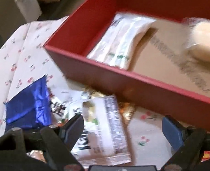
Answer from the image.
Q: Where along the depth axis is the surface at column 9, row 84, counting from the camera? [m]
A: Its depth is about 0.28 m.
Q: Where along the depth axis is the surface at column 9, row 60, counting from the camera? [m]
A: Its depth is about 0.31 m.
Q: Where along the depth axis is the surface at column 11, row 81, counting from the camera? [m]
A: Its depth is about 0.29 m.
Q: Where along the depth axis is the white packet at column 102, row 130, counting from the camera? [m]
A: Its depth is about 0.17 m.
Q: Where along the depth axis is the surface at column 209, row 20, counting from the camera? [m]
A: Its depth is about 0.23 m.
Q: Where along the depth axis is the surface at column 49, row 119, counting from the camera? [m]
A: Its depth is about 0.20 m.
